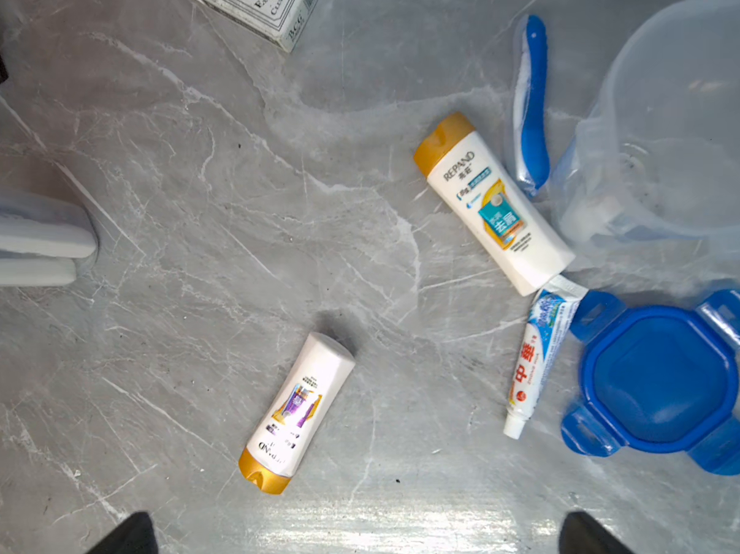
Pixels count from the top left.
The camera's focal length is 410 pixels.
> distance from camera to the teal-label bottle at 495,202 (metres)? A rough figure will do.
0.27 metres
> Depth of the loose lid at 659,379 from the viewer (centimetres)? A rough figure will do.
26 centimetres
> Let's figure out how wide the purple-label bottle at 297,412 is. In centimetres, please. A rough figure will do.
4 centimetres
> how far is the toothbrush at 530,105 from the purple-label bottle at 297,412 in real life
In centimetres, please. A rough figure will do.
26 centimetres
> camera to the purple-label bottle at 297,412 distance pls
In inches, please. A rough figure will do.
12 inches
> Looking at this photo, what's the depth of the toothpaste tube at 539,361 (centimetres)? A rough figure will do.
27 centimetres
